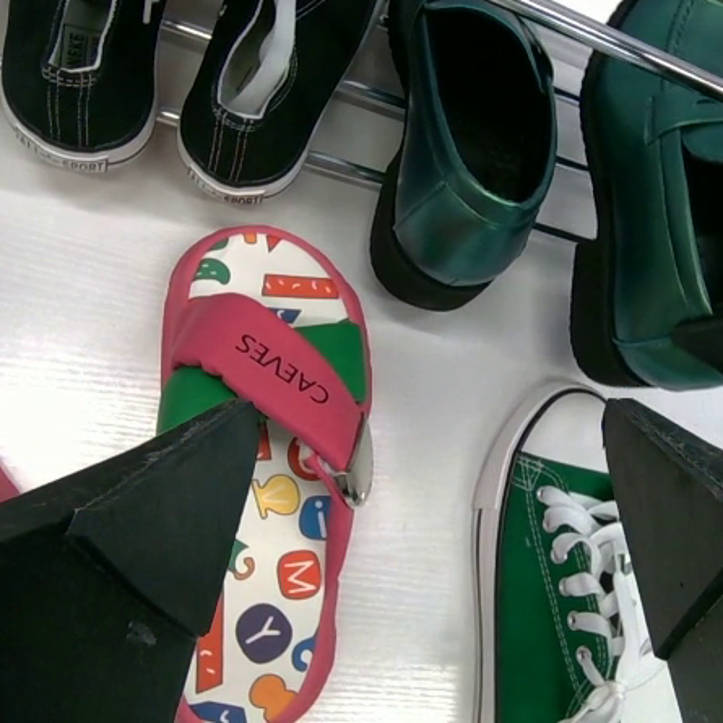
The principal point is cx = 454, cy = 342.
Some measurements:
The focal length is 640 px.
What are the components, in centimetres, of the vector that starts at the fingertips and ends at the green canvas sneaker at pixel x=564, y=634? Use camera axes x forward, y right, z up.
=> (18.7, 6.4, -13.9)
How far is the flip-flop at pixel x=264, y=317 from the closed-fingertip point along each camera axis (x forward, y right, z up)? Report x, y, z in centimetres, measured from the fingertips.
=> (13.9, -8.1, 2.7)
how far is the loafer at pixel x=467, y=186 from the camera along each axis (x forward, y right, z up)? give three numbers in centimetres.
=> (28.8, 0.6, 7.1)
